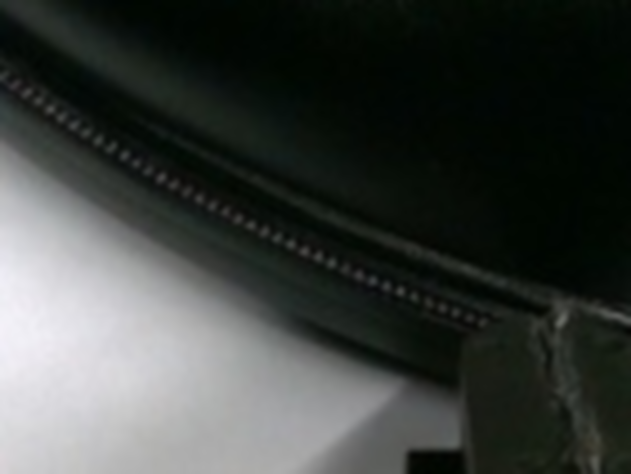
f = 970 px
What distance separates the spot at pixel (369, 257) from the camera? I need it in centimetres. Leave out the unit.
10.0

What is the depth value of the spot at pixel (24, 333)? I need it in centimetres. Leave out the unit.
14.0

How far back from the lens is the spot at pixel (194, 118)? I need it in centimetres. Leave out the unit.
10.2

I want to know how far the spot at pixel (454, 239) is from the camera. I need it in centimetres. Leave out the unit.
9.9

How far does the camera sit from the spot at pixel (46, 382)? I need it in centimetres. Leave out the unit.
13.6

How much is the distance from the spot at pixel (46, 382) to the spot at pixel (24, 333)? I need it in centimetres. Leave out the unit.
0.8

